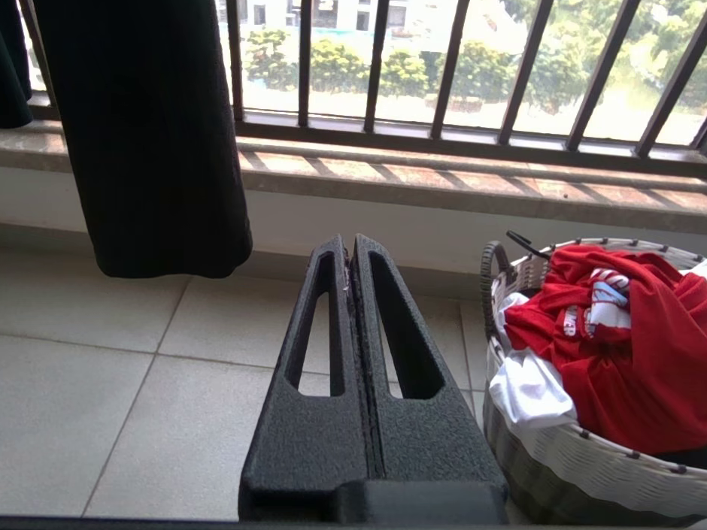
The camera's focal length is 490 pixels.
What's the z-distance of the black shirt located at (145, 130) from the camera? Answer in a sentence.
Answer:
The camera sees the black shirt located at (145, 130) at a depth of 30.0 cm.
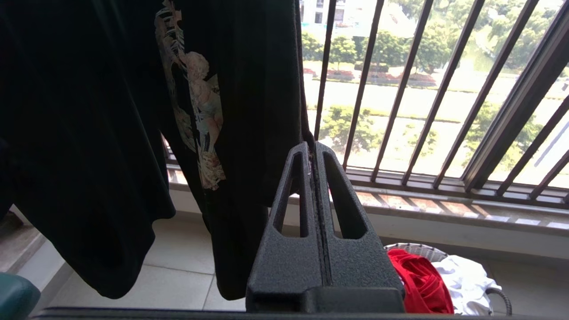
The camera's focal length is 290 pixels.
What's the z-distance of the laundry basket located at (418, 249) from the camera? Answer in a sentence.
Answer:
The camera sees the laundry basket located at (418, 249) at a depth of 94.7 cm.
